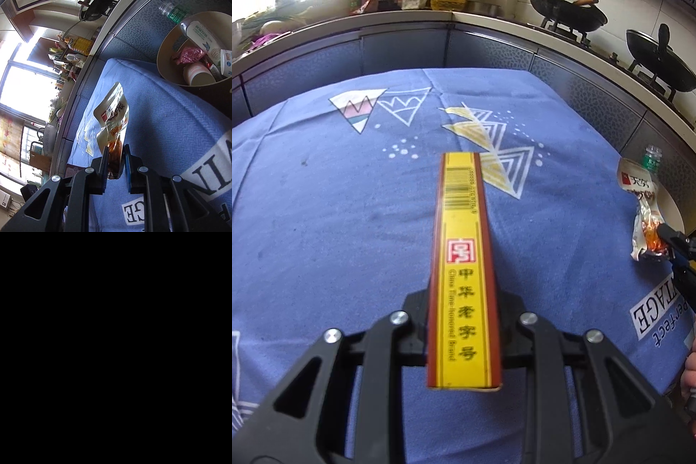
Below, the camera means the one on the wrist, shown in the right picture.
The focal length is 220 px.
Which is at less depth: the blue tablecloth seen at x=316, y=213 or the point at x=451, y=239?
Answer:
The point at x=451, y=239
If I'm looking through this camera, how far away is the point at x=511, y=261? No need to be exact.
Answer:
161 mm
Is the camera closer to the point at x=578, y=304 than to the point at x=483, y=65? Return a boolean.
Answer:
True
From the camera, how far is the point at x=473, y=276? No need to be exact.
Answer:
79 mm
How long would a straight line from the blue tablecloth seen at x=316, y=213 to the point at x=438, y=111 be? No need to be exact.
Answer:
171 mm
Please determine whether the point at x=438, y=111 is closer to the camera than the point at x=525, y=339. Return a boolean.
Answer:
False
